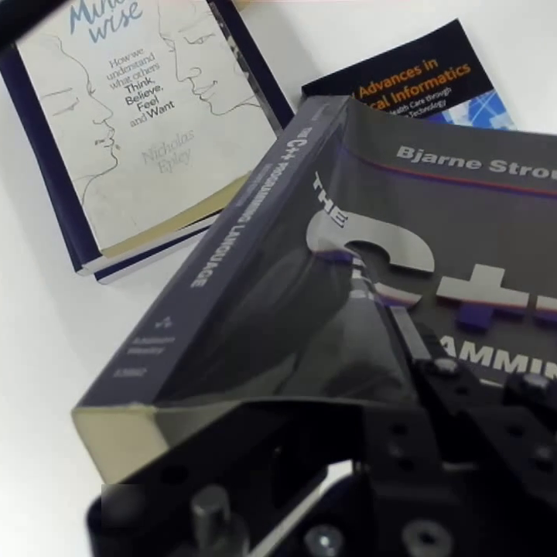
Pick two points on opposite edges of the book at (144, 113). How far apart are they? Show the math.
Actual size: about 19.7 cm
Opposite edges: (39, 164), (262, 58)
Size in pixels = sqrt((262 - 39)^2 + (164 - 58)^2) = 247 px
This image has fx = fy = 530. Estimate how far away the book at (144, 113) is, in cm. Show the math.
Depth = focal length * actual size / size in pixels = 530 * 19.7 / 247 = 42.3 cm
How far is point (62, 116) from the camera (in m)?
0.410
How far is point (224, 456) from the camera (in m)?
0.096
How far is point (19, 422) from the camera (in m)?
0.440
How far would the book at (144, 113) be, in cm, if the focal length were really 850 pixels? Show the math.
Depth = focal length * actual size / size in pixels = 850 * 19.7 / 247 = 67.8 cm
